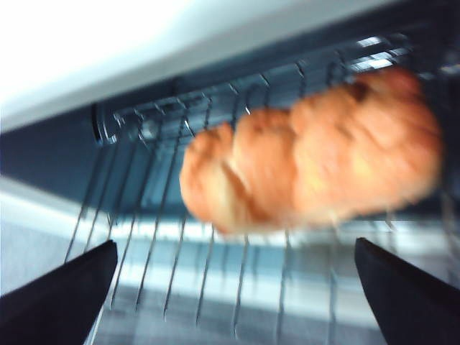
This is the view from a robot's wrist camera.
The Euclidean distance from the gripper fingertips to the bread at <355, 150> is 2 inches.
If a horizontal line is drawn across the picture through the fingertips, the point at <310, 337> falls below it.
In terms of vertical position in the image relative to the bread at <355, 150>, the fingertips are further down.
